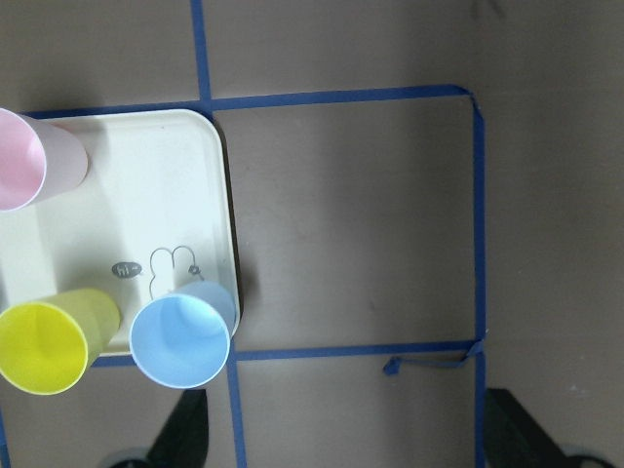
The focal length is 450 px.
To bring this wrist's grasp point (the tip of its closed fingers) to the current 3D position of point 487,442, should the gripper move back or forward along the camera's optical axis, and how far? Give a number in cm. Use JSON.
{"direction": "back", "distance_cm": 1.8}

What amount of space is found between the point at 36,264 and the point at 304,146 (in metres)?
0.273

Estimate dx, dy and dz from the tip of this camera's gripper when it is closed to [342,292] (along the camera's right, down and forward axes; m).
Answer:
(0.014, -0.004, 0.265)

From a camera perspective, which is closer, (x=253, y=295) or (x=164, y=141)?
(x=164, y=141)

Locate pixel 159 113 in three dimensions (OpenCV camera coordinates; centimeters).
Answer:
(-13.5, -10.7, 39.4)

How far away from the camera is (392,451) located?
45.1 centimetres

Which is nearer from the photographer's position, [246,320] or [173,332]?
[173,332]

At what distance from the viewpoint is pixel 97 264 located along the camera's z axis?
0.421 meters

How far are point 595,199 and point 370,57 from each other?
24.1 centimetres

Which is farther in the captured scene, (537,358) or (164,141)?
(537,358)

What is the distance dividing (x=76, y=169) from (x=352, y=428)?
0.348 meters

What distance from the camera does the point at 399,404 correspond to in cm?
44.2

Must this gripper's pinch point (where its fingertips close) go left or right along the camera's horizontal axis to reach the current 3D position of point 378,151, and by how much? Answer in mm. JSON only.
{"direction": "right", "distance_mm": 45}

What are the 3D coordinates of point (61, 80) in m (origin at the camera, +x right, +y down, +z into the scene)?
(-0.222, -0.137, 0.396)

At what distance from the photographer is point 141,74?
0.395 metres

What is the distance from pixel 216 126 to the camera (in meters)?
0.401

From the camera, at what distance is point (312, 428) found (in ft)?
1.467

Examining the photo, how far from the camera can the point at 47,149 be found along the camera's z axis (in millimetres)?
328

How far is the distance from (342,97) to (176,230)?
0.192m

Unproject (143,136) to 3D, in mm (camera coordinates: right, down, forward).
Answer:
(-151, -88, 400)

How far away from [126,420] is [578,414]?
447 millimetres

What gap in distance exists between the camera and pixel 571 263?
1.376 feet

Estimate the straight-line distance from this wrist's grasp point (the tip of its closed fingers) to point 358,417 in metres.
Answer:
0.311

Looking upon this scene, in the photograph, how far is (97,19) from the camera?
0.388m

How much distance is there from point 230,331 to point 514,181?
11.05 inches
